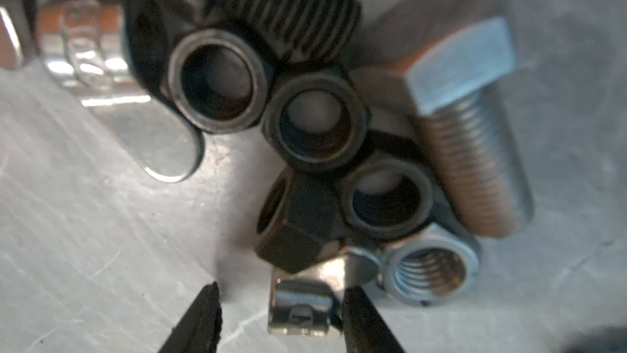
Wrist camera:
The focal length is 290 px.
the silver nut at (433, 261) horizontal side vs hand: right
